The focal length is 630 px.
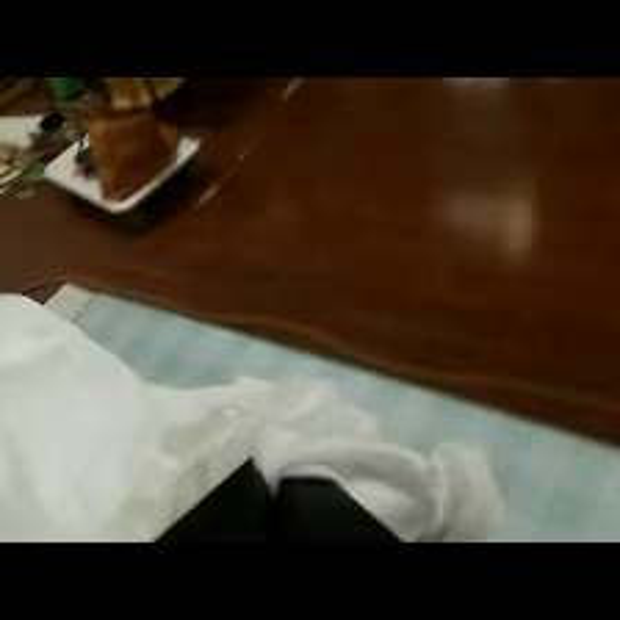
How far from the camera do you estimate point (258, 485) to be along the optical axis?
16.6 cm

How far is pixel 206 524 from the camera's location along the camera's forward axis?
13.7cm

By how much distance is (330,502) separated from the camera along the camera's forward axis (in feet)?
0.497

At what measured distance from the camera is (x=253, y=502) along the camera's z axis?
5.97 inches

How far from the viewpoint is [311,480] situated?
0.168m

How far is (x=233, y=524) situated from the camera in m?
0.138

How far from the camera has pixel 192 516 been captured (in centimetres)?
14.2

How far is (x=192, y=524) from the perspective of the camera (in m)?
0.137
